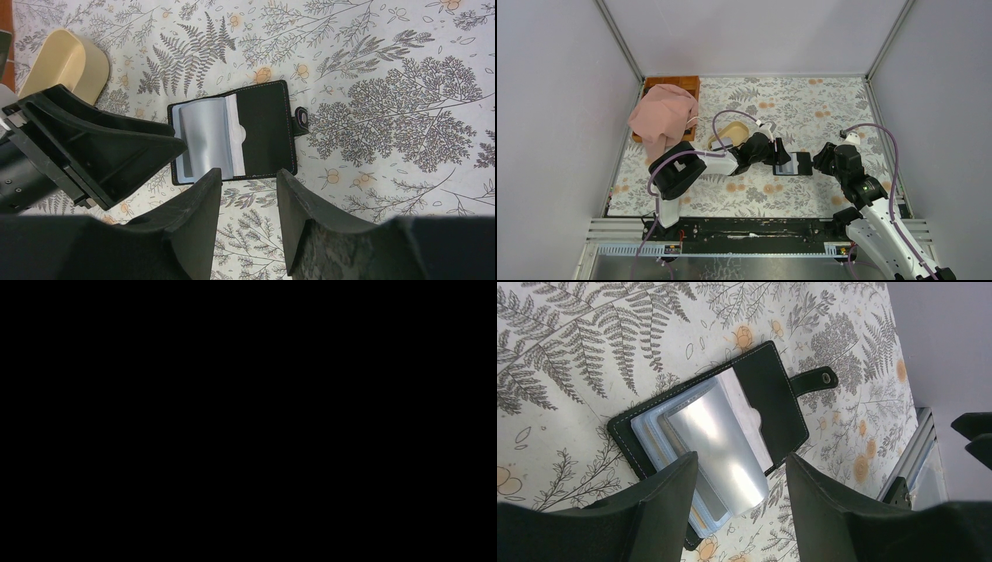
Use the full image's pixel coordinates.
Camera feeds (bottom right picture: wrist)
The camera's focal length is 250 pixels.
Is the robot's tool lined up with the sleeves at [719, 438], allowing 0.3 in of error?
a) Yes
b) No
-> b)
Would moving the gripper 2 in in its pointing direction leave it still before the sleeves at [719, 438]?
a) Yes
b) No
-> b)
